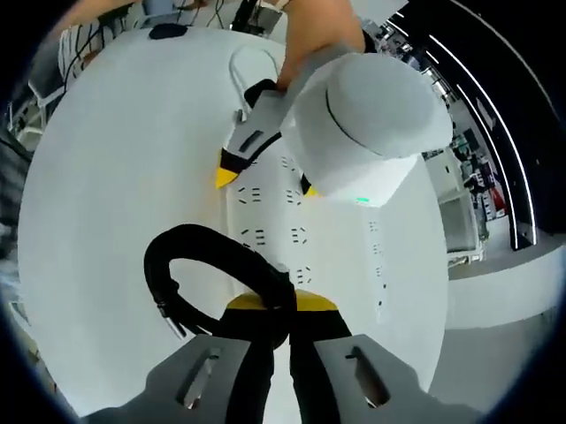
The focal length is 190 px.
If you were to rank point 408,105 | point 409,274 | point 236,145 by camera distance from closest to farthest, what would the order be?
point 408,105 → point 236,145 → point 409,274

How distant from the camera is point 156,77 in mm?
207

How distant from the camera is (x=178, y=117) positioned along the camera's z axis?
0.697 feet

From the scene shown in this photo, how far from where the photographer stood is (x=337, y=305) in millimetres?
251

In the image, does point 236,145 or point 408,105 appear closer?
point 408,105

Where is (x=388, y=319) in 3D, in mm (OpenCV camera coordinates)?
(228, 233, 303)

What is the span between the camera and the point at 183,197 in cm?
19.4

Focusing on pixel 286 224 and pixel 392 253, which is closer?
pixel 286 224

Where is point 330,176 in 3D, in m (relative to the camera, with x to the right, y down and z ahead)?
(0.022, -0.016, 0.082)

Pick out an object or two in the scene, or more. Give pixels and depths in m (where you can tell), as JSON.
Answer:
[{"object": "power strip", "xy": [270, 234], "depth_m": 0.200}, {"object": "black cable", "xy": [177, 256]}]

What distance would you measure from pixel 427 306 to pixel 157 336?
69.6 cm

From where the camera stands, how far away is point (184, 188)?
0.645 feet

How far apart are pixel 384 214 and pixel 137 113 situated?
494mm

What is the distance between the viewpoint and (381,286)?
31.0cm

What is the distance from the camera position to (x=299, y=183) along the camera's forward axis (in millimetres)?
244

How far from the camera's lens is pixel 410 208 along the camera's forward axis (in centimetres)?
45.0

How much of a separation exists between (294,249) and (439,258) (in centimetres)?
70.6

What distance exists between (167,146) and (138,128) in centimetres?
6.0
